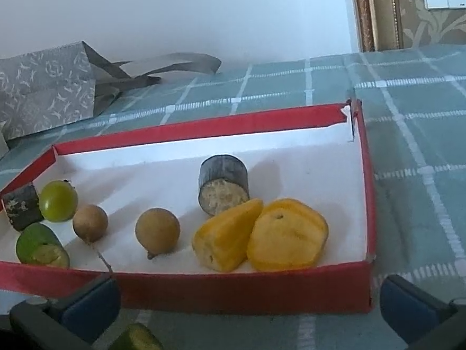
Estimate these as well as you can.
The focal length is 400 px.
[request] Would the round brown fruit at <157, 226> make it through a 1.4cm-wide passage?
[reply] Nope
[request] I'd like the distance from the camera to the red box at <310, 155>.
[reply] 32.7cm
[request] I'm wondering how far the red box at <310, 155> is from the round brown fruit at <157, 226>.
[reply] 14.4cm
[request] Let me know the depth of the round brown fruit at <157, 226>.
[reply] 24.8cm
